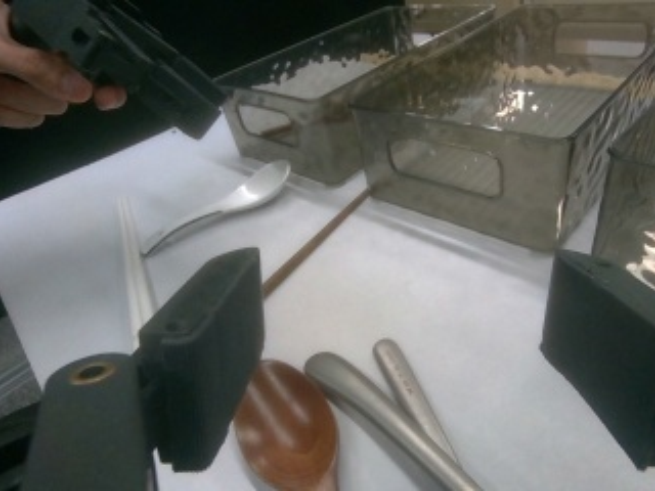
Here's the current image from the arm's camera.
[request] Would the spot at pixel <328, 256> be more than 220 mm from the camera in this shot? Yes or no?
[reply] yes
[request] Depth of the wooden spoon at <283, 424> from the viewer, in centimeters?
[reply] around 18.8 cm
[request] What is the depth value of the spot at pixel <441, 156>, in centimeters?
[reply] around 27.7 cm
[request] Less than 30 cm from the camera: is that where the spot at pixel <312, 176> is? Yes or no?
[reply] no
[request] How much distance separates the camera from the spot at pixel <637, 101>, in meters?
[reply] around 0.272 m
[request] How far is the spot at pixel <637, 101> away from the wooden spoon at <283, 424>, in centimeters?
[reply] around 29.0 cm
